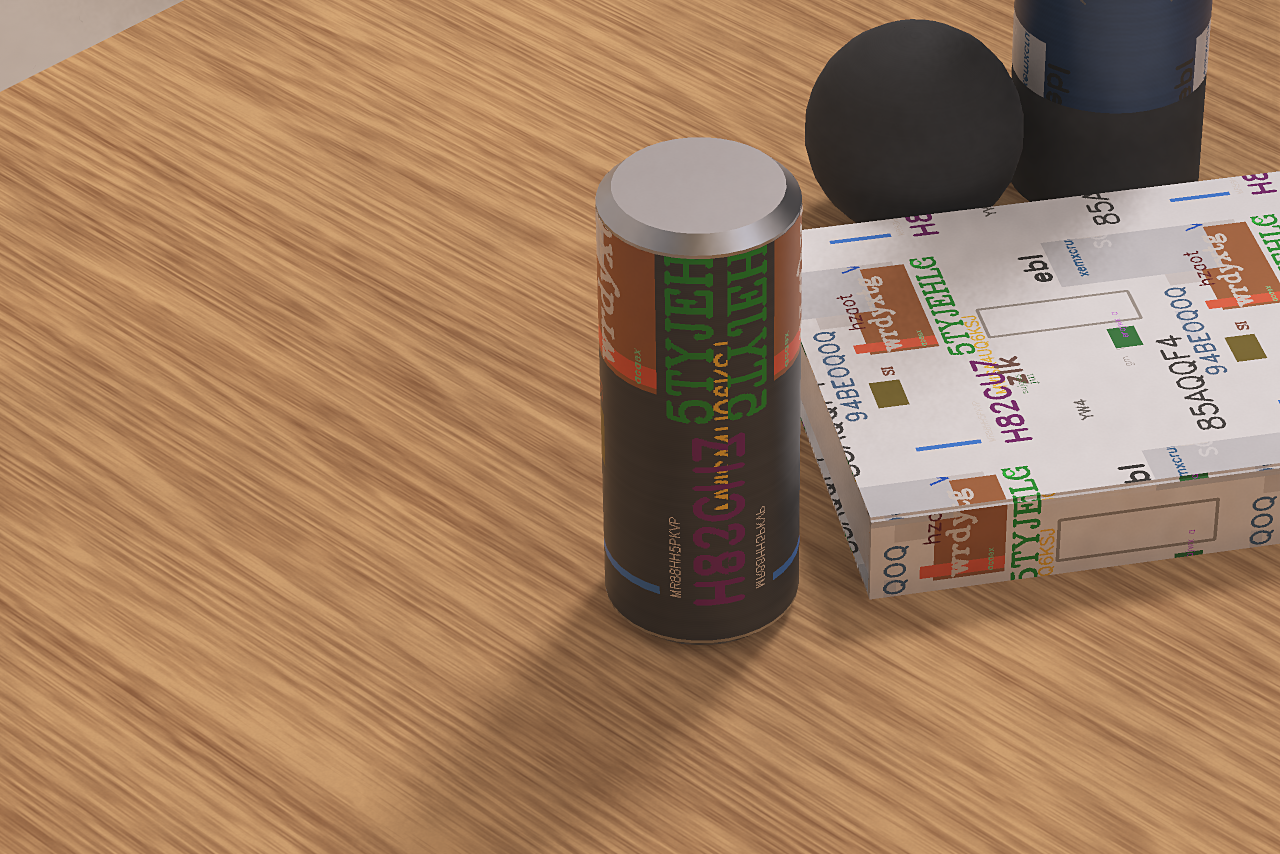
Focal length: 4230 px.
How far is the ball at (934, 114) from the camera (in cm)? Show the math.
Real span ≈ 6.5 cm
Endpoints: (805, 130), (1020, 104)
Apparent span = √((1020 − 805)² + (130 − 104)²) = 217 px
Depth = focal length × real span ÷ apparent span = 4230 × 6.5 ÷ 217 = 126.7 cm
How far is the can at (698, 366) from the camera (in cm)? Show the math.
Real span ≈ 13.9 cm
Endpoints: (698, 137), (698, 644)
Apparent span = 644 − 137 = 507 px
Depth = focal length × real span ÷ apparent span = 4230 × 13.9 ÷ 507 = 116.0 cm
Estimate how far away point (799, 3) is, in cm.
141.4
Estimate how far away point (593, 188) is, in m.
1.326
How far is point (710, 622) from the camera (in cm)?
113.5
